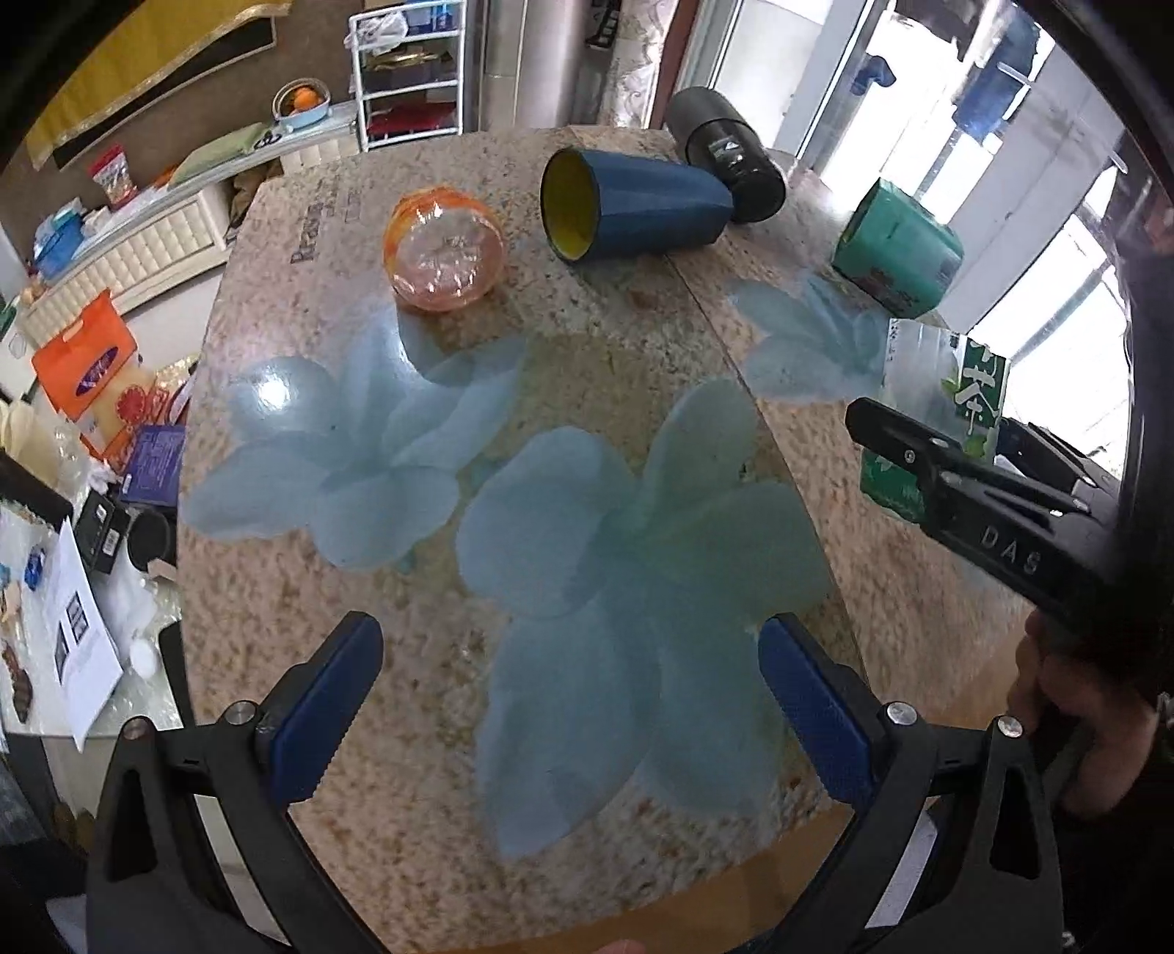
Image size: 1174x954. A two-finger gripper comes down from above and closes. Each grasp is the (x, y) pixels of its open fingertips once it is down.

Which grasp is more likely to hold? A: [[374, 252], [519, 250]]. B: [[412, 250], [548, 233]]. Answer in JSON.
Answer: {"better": "A", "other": "finger_hits_object"}

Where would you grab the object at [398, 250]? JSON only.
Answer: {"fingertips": [[368, 255], [518, 233]]}

